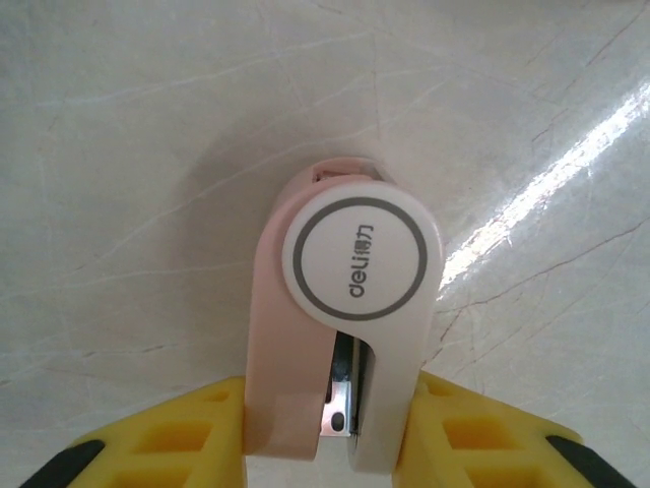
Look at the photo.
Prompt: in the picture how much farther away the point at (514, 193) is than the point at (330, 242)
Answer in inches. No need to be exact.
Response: 1

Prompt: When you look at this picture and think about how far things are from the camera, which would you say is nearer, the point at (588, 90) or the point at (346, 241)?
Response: point at (346, 241)

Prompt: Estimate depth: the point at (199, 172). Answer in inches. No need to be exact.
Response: 3

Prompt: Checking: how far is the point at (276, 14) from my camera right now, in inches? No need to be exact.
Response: 3

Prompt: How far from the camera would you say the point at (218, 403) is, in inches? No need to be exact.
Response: 3

